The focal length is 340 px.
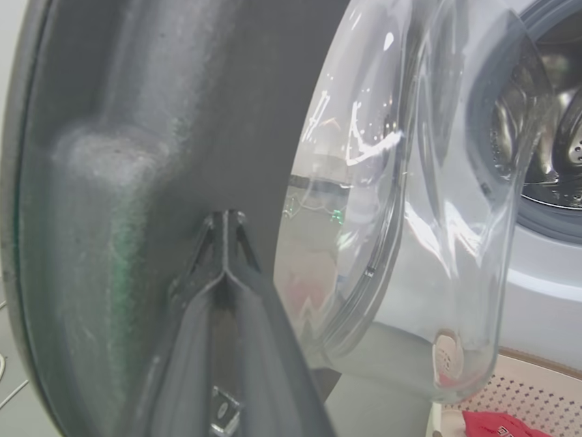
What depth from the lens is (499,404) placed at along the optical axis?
0.592 meters

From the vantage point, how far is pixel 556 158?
0.497 metres

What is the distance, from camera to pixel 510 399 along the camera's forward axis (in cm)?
58.4

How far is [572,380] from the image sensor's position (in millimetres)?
535

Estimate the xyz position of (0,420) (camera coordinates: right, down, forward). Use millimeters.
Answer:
(-531, 378, 535)

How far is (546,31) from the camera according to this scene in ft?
1.337

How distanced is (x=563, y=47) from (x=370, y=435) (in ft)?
1.981

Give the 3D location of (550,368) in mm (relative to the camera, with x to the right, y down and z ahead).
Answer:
(371, 216, 543)

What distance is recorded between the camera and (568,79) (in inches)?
17.27

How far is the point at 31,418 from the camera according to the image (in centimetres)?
54.6

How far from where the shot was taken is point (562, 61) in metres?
0.425

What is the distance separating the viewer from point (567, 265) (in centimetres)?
52.6

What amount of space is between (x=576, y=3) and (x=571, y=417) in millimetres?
563

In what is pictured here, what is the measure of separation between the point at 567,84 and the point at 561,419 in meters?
0.484

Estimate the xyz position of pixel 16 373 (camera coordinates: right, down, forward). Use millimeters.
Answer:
(-569, 329, 614)
